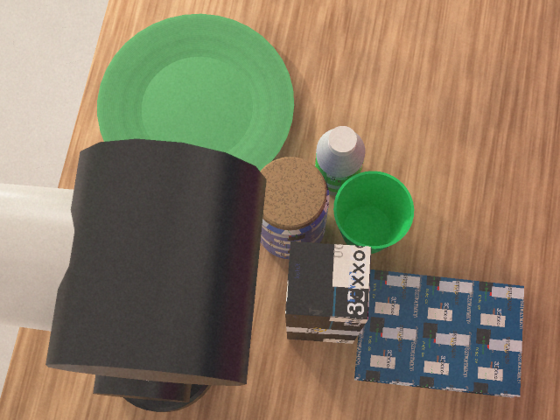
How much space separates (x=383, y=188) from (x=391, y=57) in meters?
0.20

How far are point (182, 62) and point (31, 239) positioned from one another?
674 mm

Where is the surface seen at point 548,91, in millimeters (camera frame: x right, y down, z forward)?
(334, -148, 1019)

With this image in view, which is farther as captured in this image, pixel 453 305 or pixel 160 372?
pixel 453 305

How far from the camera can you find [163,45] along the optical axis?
103.1 cm

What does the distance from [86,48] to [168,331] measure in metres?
1.72

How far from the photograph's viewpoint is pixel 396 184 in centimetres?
90.3

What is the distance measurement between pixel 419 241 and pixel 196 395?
0.31 m

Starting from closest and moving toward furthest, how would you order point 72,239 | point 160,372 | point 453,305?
point 160,372 → point 72,239 → point 453,305

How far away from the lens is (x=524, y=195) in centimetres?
98.5

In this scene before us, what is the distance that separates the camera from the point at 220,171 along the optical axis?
38.1 cm

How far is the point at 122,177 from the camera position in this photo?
37.4 centimetres

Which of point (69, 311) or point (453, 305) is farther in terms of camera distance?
point (453, 305)

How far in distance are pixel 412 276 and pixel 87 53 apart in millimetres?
1279

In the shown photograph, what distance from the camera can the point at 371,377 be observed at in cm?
90.7

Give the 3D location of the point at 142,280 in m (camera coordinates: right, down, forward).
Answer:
(-0.060, 0.031, 0.359)

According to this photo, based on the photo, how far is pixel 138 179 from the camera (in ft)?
1.22

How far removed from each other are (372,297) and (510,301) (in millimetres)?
156

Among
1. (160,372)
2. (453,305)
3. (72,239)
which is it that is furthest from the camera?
(453,305)

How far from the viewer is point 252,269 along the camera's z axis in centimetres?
39.8

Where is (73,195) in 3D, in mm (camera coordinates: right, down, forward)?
(-99, -7, 396)

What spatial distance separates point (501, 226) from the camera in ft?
3.20
